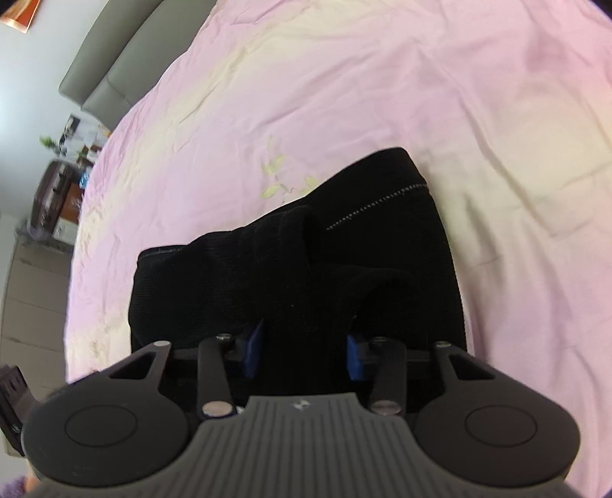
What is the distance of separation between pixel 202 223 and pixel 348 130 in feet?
0.59

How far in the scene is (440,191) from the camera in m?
0.15

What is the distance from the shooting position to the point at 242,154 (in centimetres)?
28.5

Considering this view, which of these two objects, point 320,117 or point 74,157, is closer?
point 320,117

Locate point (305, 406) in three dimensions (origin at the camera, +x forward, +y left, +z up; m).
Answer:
(0.057, 0.000, -0.033)

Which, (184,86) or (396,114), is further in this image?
(184,86)

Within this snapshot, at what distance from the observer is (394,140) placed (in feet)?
0.60

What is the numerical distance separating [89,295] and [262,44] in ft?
2.11

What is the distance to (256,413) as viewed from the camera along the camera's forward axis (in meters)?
0.06

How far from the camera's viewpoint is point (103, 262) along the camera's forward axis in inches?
20.44

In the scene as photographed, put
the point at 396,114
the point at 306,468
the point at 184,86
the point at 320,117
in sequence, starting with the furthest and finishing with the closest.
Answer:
the point at 184,86 → the point at 320,117 → the point at 396,114 → the point at 306,468

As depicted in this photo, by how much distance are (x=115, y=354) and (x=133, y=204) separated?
0.914 feet

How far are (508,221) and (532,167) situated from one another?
0.131 feet

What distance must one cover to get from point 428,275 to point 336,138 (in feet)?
0.47

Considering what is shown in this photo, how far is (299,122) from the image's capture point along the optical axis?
24.6 centimetres

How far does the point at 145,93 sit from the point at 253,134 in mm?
996

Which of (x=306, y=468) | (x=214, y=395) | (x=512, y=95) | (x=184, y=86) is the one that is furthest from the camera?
(x=184, y=86)

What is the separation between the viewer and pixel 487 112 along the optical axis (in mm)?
144

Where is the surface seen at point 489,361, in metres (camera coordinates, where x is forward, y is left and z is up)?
(0.114, -0.092, -0.051)

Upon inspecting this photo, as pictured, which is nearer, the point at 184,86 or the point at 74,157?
the point at 184,86

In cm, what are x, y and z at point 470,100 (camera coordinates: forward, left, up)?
(15.3, -11.6, 11.1)

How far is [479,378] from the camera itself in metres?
0.07

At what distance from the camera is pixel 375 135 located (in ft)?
0.63
